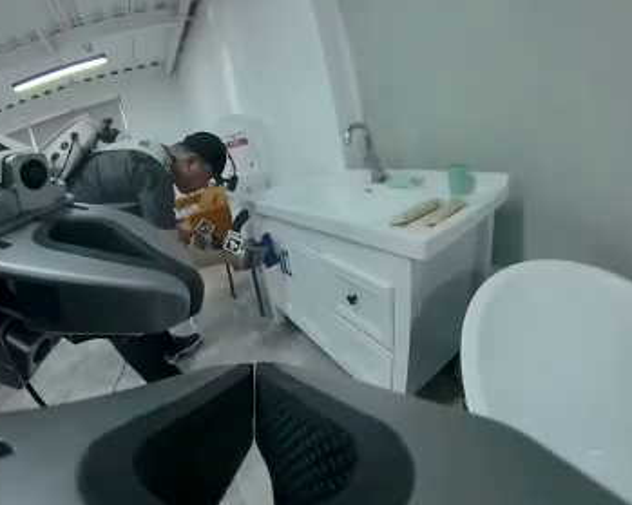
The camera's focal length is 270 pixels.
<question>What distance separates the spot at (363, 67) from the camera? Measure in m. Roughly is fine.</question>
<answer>1.25</answer>
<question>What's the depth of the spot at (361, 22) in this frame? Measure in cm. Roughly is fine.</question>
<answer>112</answer>
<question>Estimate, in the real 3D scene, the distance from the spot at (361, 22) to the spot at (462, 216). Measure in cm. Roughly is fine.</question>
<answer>113</answer>
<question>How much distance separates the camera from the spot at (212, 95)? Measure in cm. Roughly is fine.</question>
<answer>274</answer>
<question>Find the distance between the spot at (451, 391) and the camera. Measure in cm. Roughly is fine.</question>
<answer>108</answer>
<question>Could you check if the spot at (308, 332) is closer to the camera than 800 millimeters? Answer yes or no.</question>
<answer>No</answer>
